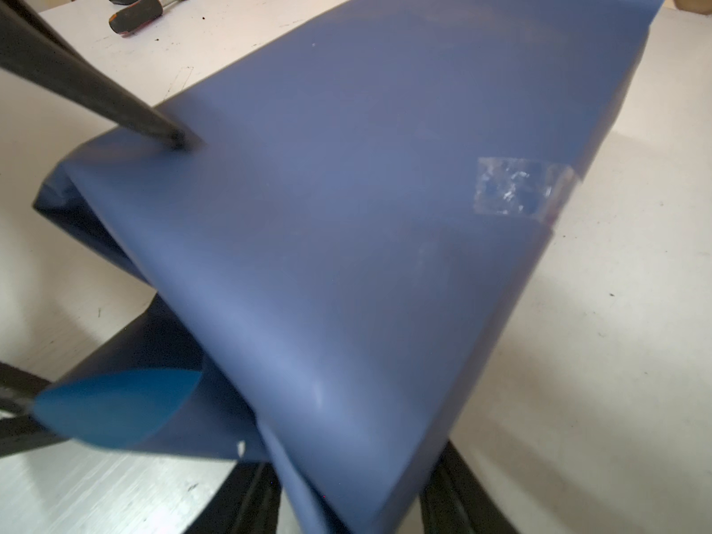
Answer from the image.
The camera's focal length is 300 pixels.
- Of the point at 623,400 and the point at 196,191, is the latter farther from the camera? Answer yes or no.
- No.
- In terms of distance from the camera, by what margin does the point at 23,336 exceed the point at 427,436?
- 89 mm.
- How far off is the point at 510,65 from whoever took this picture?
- 116 mm.
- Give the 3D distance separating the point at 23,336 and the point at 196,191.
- 142 mm.
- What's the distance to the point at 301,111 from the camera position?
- 105 mm.
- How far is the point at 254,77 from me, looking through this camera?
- 120 mm.
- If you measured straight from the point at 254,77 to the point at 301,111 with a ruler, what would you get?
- 34 mm.
